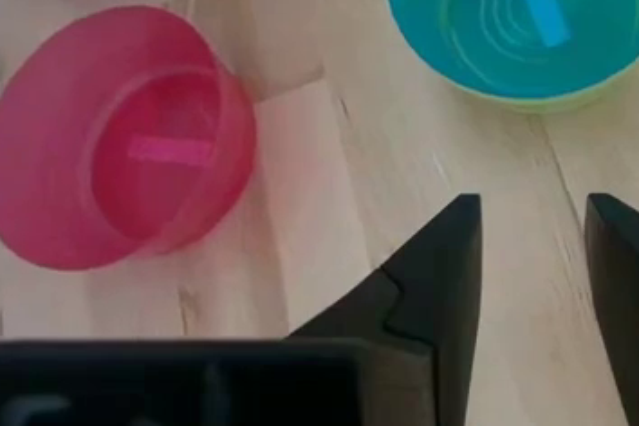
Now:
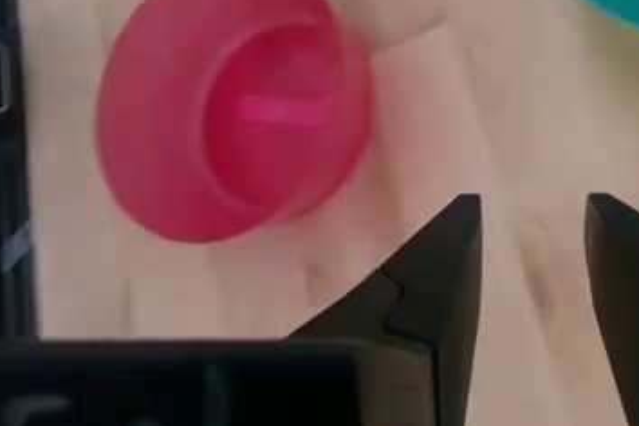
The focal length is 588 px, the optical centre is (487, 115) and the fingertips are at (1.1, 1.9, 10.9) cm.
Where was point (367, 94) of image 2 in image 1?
[249, 136]
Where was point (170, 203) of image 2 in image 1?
[49, 231]
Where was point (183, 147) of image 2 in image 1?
[69, 178]
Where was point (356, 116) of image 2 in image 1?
[237, 154]
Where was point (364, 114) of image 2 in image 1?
[246, 154]
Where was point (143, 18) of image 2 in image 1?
[43, 57]
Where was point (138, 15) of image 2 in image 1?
[39, 53]
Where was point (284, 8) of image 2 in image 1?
[177, 58]
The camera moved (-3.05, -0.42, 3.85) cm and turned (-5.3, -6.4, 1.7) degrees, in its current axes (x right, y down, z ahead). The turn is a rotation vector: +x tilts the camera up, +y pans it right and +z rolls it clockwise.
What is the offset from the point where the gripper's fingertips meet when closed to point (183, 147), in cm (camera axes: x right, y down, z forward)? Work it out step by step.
Match in image 1: (69, 178)
Lens distortion: small, but there's too little parallax to triangulate reliably
Depth by eye: about 26.6 cm
Right of the camera: about -13.9 cm
Down from the camera: about 1.5 cm
Offset = (right, down, depth) - fingertips = (-13.9, 1.5, 26.6) - (1.1, 1.9, 10.9) = (-15.0, -0.4, 15.7) cm
Between the fingers? no
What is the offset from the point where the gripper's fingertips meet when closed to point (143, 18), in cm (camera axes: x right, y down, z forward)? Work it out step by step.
Match in image 1: (43, 57)
Lens distortion: small, but there's too little parallax to triangulate reliably
Depth by eye: about 25.4 cm
Right of the camera = (x - centre x) * depth / focal length = (143 - 487) * 25.4 / 588 = -14.9 cm
Down from the camera = (y - centre y) * depth / focal length = (18 - 115) * 25.4 / 588 = -4.2 cm
Offset = (right, down, depth) - fingertips = (-14.9, -4.2, 25.4) - (1.1, 1.9, 10.9) = (-16.0, -6.1, 14.5) cm
Between the fingers? no
